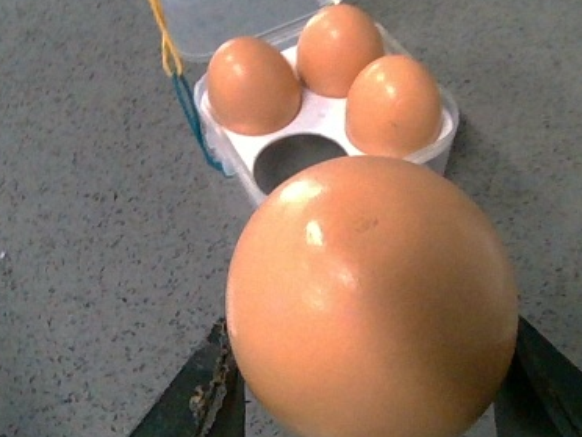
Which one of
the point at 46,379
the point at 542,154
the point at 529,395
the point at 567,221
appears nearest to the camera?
the point at 529,395

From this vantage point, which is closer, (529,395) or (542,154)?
(529,395)

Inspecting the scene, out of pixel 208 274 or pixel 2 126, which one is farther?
pixel 2 126

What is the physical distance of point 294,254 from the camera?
0.263 ft

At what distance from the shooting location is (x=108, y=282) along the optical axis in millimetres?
280

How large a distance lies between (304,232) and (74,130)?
0.948ft

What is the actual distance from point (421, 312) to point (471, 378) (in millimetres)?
11

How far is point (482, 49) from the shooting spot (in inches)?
13.76

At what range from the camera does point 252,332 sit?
0.270 feet

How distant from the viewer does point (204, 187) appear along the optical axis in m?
0.31

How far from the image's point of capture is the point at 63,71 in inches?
14.56

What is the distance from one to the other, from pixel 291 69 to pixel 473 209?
20.9 centimetres

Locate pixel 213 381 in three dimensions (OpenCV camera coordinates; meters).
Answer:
(-0.010, 0.021, 0.081)

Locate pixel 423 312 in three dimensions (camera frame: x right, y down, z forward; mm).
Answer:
(16, 11, 76)

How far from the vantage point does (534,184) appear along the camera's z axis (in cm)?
29.3

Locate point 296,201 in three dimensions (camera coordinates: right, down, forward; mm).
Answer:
(1, -2, 85)

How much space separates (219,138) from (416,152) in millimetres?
86

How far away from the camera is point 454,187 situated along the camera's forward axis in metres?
0.09

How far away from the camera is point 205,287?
0.899ft

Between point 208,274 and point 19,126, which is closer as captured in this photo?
point 208,274

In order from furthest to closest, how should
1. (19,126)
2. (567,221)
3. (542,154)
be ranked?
(19,126), (542,154), (567,221)

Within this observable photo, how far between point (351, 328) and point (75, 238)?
9.71 inches

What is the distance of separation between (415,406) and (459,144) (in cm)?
25.2
